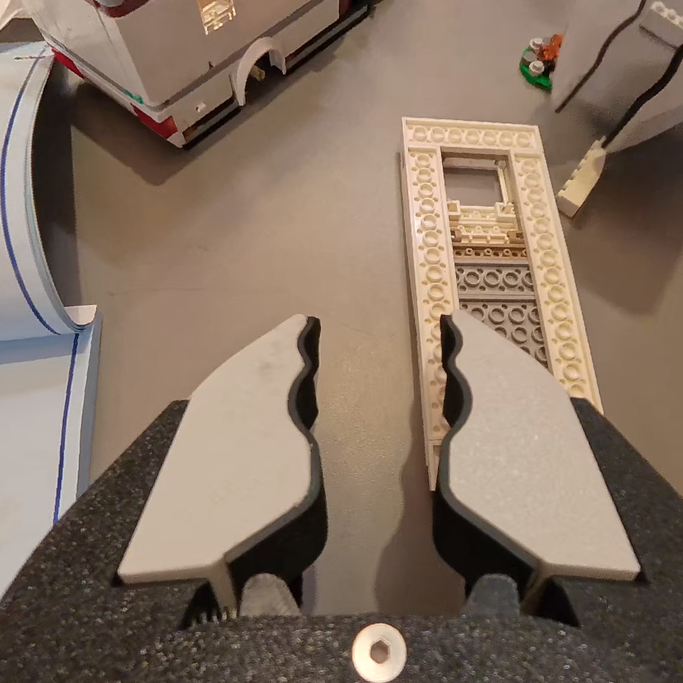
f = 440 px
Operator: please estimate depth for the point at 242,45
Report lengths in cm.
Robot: It's roughly 19.3 centimeters from the lens.
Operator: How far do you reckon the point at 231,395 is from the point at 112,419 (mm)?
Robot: Looks like 86 millimeters.
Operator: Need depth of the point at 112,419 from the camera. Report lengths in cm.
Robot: The point at 112,419 sits about 16.0 centimeters away.
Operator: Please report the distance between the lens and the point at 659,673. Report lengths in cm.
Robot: 4.7 centimeters.
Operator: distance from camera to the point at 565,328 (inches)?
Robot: Looks like 6.4 inches.
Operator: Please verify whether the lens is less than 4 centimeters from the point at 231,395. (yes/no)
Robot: no
